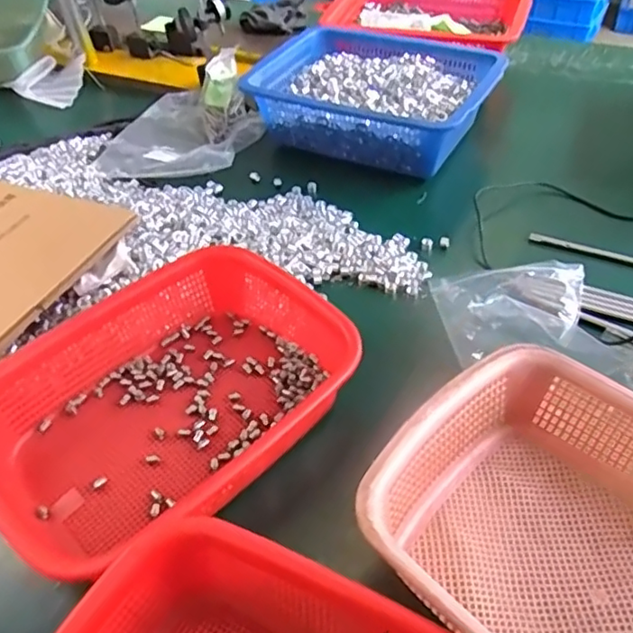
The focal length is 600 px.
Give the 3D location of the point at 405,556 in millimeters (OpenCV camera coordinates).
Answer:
(51, 137, 342)

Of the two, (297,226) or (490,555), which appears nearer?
(490,555)

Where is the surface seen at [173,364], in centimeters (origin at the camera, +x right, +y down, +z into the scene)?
(-13.1, 4.4, 55.0)

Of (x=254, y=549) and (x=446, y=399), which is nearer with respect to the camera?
(x=254, y=549)

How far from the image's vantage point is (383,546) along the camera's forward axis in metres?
0.346

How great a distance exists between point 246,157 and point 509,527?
604 mm

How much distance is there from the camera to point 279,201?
0.747 m

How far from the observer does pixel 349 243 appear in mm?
680

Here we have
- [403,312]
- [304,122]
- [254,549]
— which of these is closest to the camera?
[254,549]

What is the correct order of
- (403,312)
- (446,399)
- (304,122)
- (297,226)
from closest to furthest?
(446,399) < (403,312) < (297,226) < (304,122)

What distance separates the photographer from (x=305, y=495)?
485 mm

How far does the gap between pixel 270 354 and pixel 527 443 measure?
236 mm

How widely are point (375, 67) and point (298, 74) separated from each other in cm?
11.1

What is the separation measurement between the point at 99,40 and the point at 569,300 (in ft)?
3.037

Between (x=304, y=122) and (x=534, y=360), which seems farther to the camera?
(x=304, y=122)

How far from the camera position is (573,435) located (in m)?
0.482

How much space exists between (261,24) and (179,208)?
545 millimetres

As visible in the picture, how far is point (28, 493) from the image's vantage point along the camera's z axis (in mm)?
473

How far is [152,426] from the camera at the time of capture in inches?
19.92

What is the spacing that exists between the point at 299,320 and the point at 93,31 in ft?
2.527

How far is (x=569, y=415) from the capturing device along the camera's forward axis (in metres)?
0.486

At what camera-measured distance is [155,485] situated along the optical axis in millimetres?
469

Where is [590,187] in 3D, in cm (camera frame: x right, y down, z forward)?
(34.0, -16.1, 74.4)
